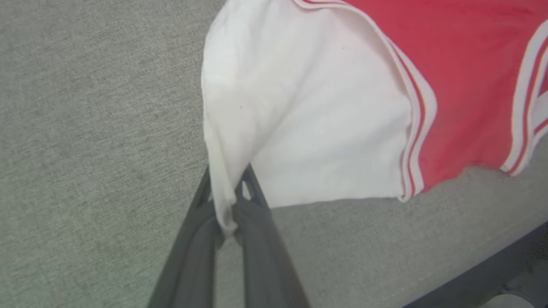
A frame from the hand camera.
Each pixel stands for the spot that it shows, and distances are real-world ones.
Question: Based on this photo, what's the distance between the spot at pixel (261, 135) and the spot at pixel (363, 235)? No need to be exact.
Answer: about 79 millimetres

Question: What's the depth to the spot at pixel (415, 7)? No need to be exact.
Answer: about 172 millimetres

Question: Checking: how far is the spot at pixel (261, 135) from my camera right now? No need to be exact.
Answer: about 141 millimetres

Question: Say the depth of the spot at pixel (363, 235). No need to be exact.
Answer: about 157 millimetres

